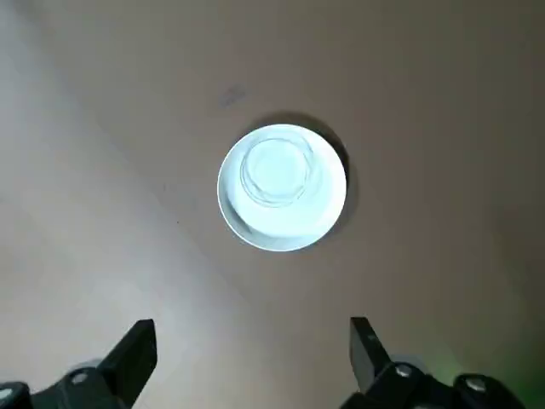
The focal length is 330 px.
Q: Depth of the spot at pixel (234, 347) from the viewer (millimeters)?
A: 546
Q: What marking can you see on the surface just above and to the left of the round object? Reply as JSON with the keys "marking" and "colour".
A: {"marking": "faint smudge", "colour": "grey"}
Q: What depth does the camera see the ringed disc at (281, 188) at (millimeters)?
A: 484
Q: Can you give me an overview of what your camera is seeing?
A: I'm looking down at a plain, brownish-grey surface with a single round white dish on it, near the middle of the view. Two black gripper fingers reach in from the bottom corners. The light is brighter on the left, and there's a faint green tint at the lower right.
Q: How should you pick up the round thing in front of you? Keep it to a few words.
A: Grip it gently by the rim.
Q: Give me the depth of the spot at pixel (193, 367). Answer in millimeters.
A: 551
